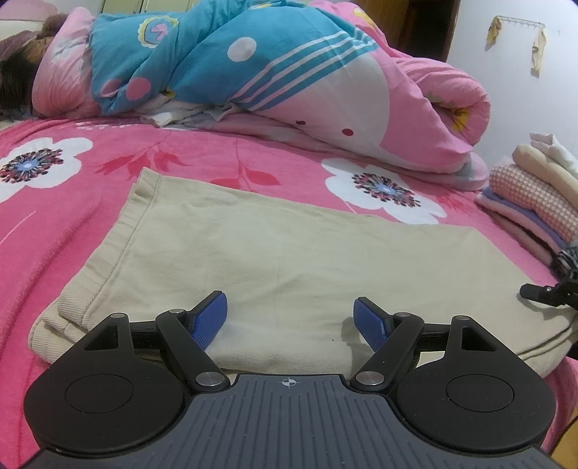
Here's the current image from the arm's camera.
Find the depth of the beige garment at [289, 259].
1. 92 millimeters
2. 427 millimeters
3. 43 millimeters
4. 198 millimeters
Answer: 4
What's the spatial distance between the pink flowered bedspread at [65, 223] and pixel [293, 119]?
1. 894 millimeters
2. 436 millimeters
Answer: 2
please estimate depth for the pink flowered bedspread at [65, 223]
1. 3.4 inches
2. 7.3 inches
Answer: 2
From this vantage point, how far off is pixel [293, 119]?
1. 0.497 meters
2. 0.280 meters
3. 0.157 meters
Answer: 1
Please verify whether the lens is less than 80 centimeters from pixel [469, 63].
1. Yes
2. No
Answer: 2
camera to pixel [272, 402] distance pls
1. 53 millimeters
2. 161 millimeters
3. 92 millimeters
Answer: 1
